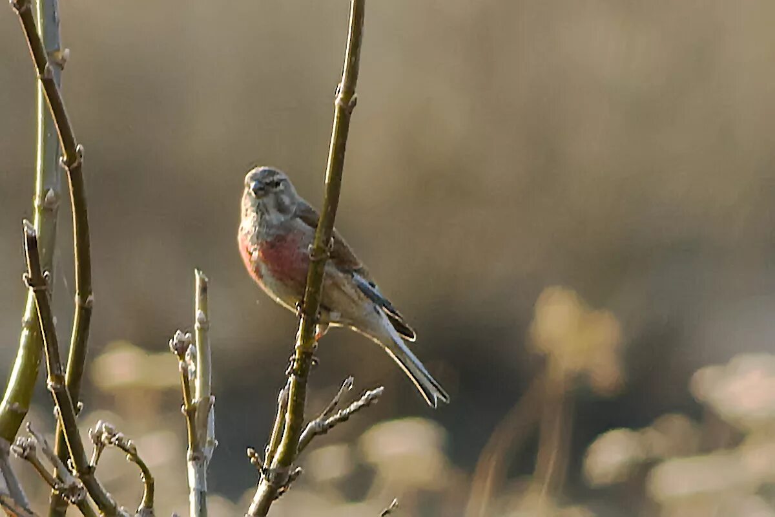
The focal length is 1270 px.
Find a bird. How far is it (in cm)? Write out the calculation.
Position in the image: (341, 278)
Endpoints: (244, 183), (446, 401)
Size in the image = sqrt((446 - 244)^2 + (401 - 183)^2) = 297 px
Real size ≈ 12.6 cm
Distance = focal length * real size / size in the image = 1270 * 12.6 / 297 = 53.9 cm
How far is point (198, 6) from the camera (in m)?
0.668
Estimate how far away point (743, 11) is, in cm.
65.2
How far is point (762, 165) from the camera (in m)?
0.651
